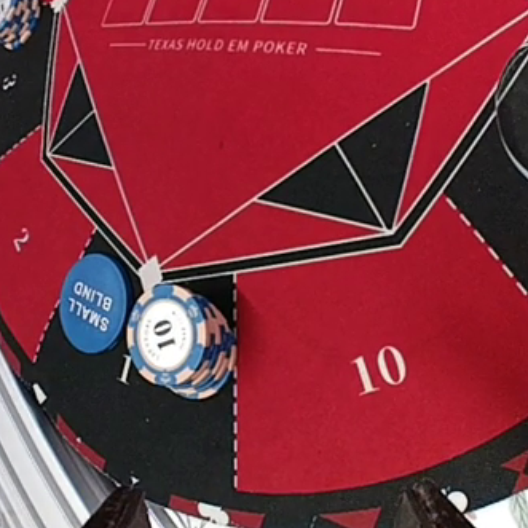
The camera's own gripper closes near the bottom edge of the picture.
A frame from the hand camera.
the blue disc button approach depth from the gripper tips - 15.2 centimetres
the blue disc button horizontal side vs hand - left
